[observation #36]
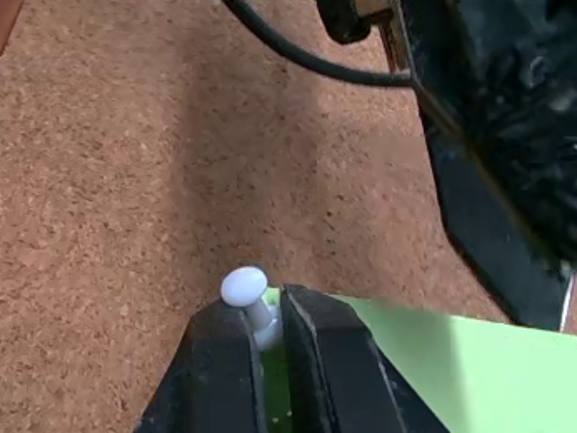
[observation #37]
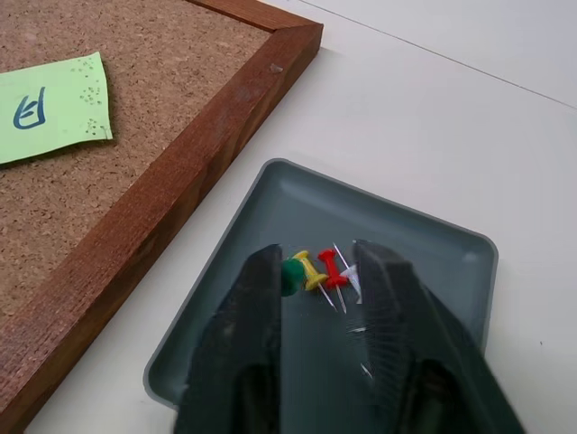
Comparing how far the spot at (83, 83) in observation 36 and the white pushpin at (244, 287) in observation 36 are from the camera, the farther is the spot at (83, 83) in observation 36.
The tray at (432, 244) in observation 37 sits 13.4 cm from the camera.
